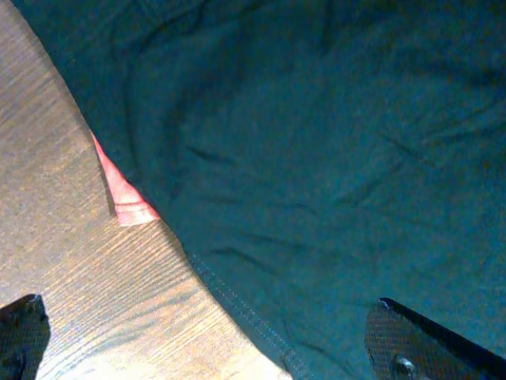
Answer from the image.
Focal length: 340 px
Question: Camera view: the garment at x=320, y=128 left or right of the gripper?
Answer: right

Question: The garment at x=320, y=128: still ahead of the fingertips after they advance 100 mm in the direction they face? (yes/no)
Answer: Yes.

